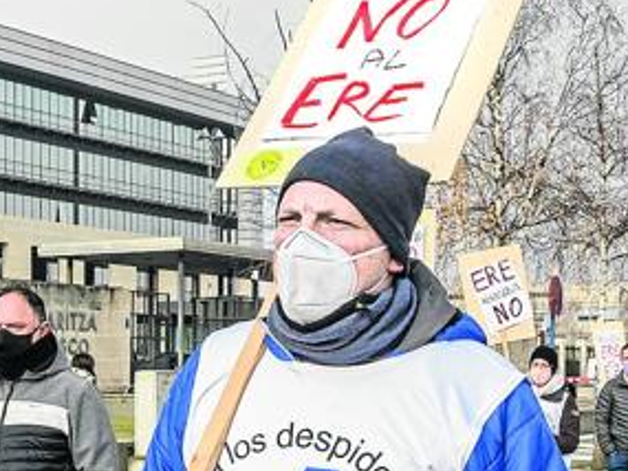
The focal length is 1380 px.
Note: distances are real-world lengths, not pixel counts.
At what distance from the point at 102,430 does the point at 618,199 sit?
82.2ft

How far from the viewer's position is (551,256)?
99.0ft

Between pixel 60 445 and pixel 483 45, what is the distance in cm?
222

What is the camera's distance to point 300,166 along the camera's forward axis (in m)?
2.50

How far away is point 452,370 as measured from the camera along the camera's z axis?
231 cm

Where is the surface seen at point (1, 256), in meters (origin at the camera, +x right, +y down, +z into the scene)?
(-14.52, 1.01, 65.64)

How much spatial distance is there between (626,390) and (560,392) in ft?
1.87

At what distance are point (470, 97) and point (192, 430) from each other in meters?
1.64

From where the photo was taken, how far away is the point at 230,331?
103 inches

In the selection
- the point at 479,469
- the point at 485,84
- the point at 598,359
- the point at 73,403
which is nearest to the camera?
the point at 479,469

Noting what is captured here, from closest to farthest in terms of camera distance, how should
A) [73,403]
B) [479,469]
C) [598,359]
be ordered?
1. [479,469]
2. [73,403]
3. [598,359]

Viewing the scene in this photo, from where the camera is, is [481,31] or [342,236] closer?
[342,236]

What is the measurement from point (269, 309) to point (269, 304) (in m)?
0.02

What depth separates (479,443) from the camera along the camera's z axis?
226 cm

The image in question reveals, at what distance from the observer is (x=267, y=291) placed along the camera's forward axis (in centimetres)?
274

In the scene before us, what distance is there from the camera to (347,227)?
2429mm

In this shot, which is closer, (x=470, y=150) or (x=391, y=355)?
(x=391, y=355)

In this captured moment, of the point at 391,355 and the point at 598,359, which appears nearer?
the point at 391,355

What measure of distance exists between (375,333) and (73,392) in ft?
9.65

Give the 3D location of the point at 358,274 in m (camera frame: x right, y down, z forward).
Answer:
(0.08, 0.07, 2.39)

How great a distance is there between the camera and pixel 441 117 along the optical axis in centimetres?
382

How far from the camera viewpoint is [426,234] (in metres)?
12.3

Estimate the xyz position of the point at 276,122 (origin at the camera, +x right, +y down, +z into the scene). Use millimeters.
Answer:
(-104, -321, 3946)
